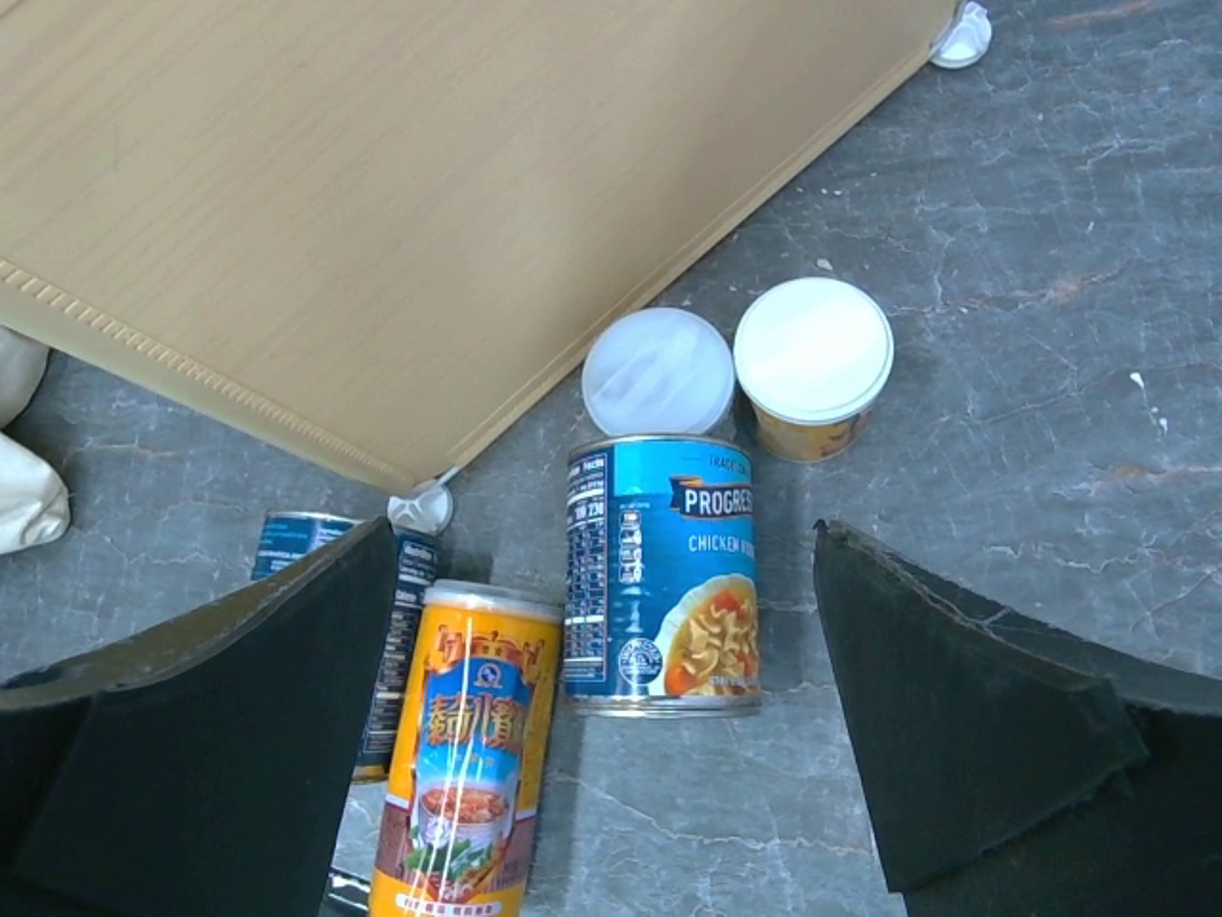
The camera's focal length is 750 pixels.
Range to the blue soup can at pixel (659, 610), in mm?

287 mm

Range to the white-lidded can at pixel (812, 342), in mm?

316 mm

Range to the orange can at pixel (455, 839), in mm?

297 mm

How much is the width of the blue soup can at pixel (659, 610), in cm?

7.7 cm

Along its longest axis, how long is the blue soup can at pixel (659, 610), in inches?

4.3 in

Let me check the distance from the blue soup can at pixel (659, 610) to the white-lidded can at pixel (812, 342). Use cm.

13.0 cm

